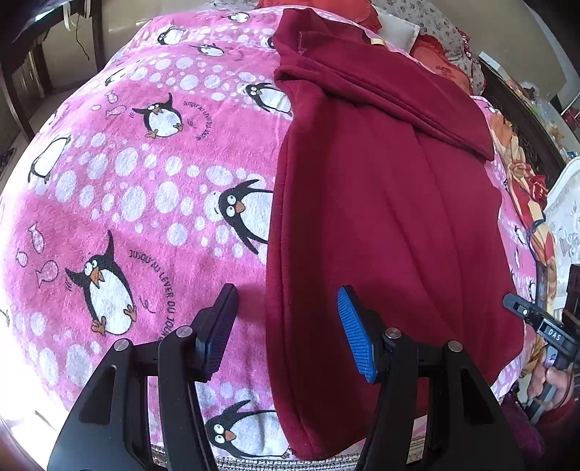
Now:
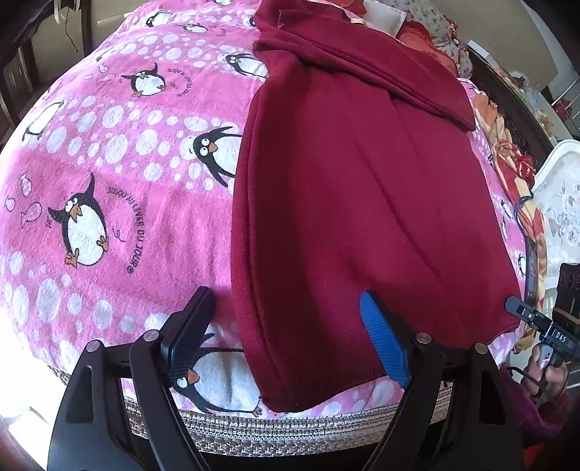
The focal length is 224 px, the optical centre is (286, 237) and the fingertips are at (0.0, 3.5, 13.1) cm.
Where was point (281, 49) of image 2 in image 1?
[304, 79]
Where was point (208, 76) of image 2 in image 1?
[228, 112]
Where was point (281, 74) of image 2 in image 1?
[308, 114]
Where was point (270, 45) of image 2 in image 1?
[293, 75]
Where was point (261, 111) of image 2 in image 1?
[292, 160]
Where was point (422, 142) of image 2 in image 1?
[445, 182]
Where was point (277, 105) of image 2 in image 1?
[307, 152]
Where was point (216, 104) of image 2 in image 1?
[240, 150]
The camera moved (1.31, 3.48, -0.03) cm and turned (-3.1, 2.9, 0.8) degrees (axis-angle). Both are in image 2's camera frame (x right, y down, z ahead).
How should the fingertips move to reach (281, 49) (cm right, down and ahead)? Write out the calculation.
Same point in image 1: (304, 79)
Lens distortion: too large to triangulate
Depth by eye ≈ 18.8 cm
Right of the camera ≈ -0.6 cm
Down from the camera ≈ -21.4 cm
From the fingertips = (right, down, depth) − fingertips = (-0.6, -21.4, 18.8) − (0.0, 3.5, 13.1) = (-0.6, -24.9, 5.7) cm
If I closed now, would that point be between the fingertips? no
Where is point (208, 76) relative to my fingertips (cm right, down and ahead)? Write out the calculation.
Same point in image 1: (228, 112)
Lens distortion: too large to triangulate
Depth by eye ≈ 16.2 cm
Right of the camera ≈ -7.5 cm
Down from the camera ≈ -15.3 cm
From the fingertips = (right, down, depth) − fingertips = (-7.5, -15.3, 16.2) − (0.0, 3.5, 13.1) = (-7.5, -18.8, 3.1) cm
If I closed now, would that point be between the fingertips? no
